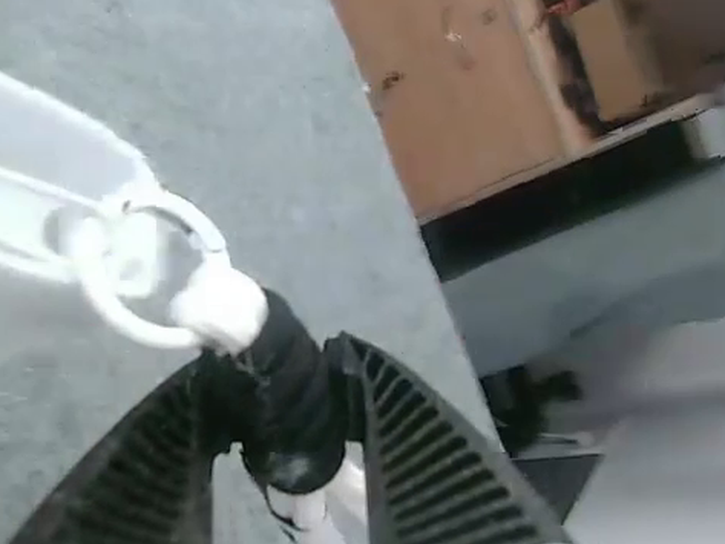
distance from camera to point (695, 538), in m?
Approximately 0.981 m.

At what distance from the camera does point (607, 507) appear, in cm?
Approximately 113.7 cm.

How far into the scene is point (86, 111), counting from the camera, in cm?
Approximately 33.7 cm.

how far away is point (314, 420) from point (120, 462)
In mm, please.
Approximately 32 mm.

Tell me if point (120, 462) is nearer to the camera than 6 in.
Yes.

